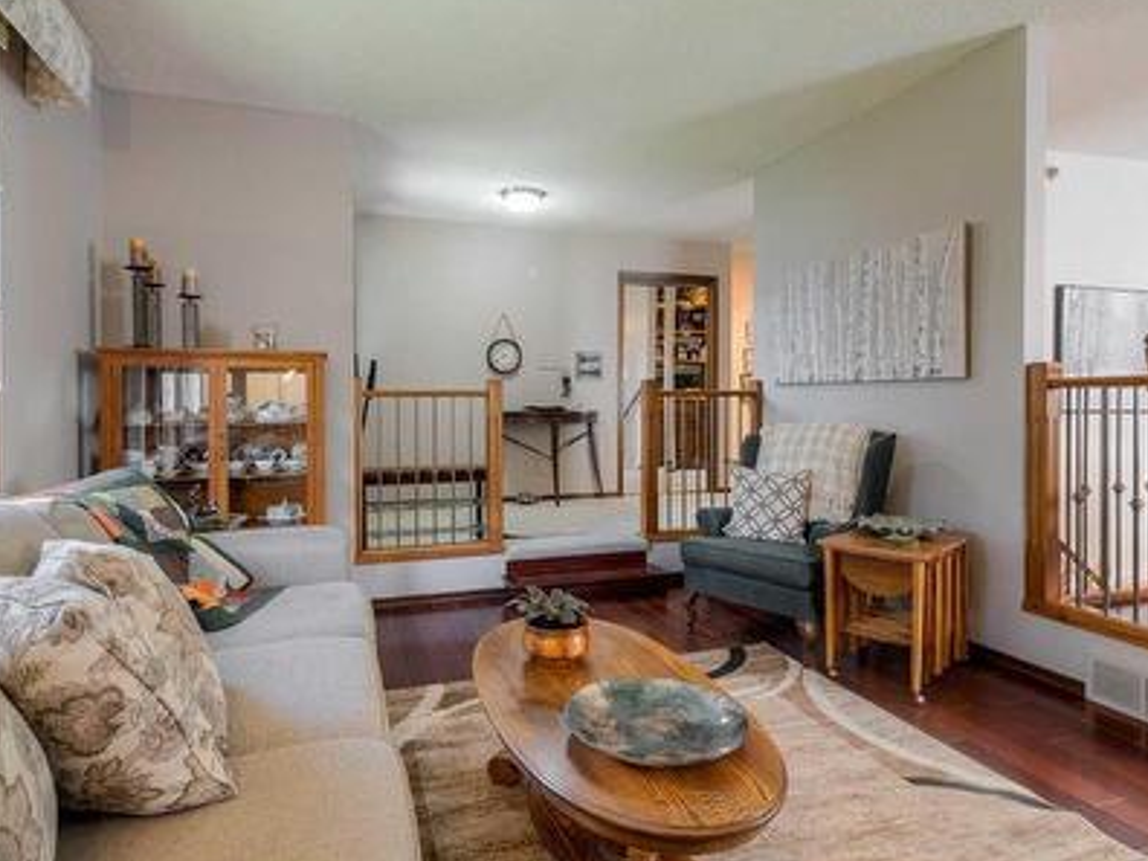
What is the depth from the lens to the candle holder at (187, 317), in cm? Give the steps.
Edges: (189, 293), (188, 348)
Physical size parallel to the image plane ≈ 27.8 cm
Apparent size = sqrt((189 - 188)^2 + (348 - 293)^2) = 55 px
Focal length ≈ 690 px
Distance = focal length * physical size / apparent size = 690 * 27.8 / 55 = 348.8 cm
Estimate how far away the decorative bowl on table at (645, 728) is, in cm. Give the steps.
Edges: (563, 722), (749, 722)
Physical size parallel to the image plane ≈ 37.4 cm
Apparent size = 749 - 563 = 186 px
Distance = focal length * physical size / apparent size = 690 * 37.4 / 186 = 138.7 cm
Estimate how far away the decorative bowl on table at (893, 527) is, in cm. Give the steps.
Edges: (853, 522), (941, 533)
Physical size parallel to the image plane ≈ 35.7 cm
Apparent size = sqrt((941 - 853)^2 + (533 - 522)^2) = 89 px
Distance = focal length * physical size / apparent size = 690 * 35.7 / 89 = 276.8 cm
